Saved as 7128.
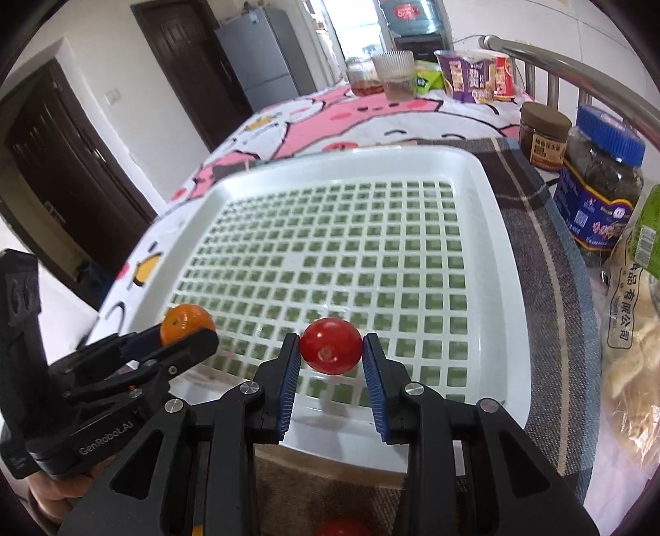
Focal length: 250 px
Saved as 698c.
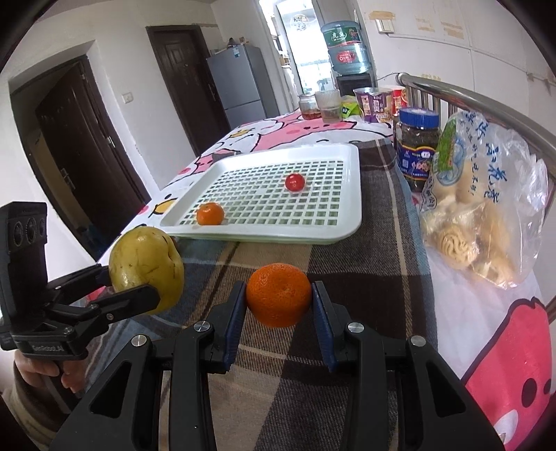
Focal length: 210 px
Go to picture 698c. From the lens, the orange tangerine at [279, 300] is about 10.5 centimeters away.
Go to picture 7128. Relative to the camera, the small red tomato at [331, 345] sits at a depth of 10.5 centimeters.
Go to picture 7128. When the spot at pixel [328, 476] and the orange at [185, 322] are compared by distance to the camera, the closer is the spot at pixel [328, 476].
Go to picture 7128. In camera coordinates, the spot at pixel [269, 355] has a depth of 16.2 centimeters.
